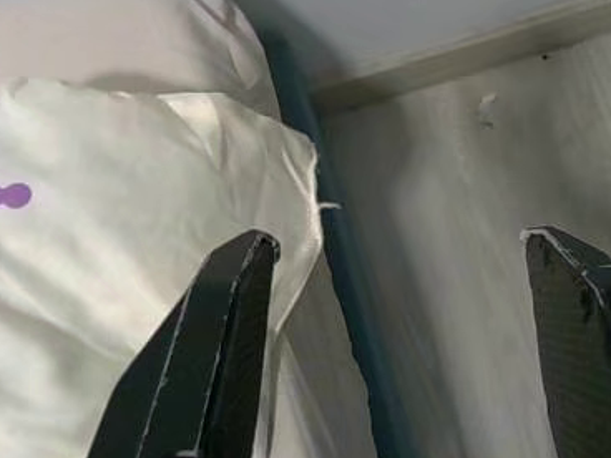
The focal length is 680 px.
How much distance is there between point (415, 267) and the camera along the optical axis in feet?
2.438

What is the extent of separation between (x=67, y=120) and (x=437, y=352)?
1.653ft

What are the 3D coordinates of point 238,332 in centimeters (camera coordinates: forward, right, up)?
(8.7, -0.8, -1.3)

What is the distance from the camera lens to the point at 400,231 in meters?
0.756

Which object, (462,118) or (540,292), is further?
(462,118)

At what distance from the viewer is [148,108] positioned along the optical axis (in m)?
0.333

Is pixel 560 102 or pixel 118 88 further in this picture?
pixel 560 102

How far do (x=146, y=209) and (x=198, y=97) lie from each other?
0.229 feet

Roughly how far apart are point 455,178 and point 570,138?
136 mm

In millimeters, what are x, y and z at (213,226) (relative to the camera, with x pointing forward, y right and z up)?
(324, -43, 1)

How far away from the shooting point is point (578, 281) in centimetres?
9.1

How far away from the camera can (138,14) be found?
16.45 inches

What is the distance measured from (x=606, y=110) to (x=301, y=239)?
0.537 meters

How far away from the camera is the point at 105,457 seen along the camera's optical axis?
0.072 metres

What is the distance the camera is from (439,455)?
0.693m

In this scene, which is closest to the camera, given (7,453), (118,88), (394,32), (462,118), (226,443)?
(226,443)

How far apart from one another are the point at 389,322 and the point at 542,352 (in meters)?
0.632

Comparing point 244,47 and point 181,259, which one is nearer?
point 181,259

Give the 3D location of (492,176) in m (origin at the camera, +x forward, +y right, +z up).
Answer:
(0.751, 0.209, 0.058)

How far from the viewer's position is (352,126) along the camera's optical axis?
79.5 cm

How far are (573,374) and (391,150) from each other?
70.1cm

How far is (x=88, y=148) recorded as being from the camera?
1.027ft

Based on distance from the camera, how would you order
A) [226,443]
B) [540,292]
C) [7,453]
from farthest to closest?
[7,453]
[540,292]
[226,443]
